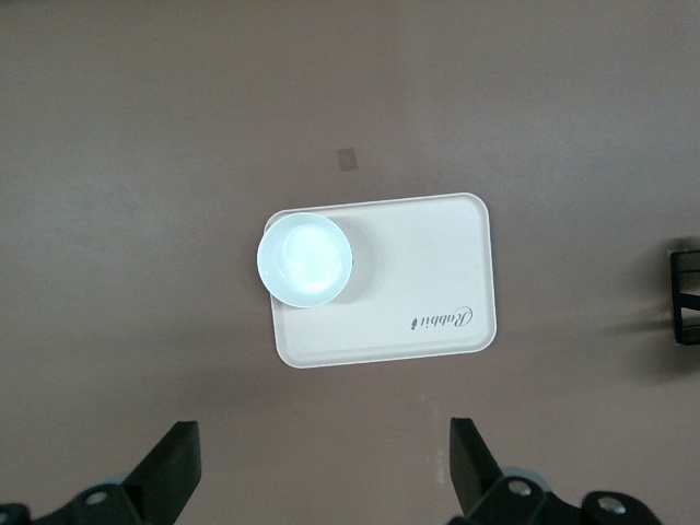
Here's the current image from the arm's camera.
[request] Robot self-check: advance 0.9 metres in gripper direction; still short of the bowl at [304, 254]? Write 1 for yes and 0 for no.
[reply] 0
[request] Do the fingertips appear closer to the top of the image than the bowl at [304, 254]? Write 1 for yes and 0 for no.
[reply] 0
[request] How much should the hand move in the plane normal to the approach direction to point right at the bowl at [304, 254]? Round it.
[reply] left by 0.06 metres, then up by 0.04 metres
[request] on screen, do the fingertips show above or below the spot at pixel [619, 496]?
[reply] above
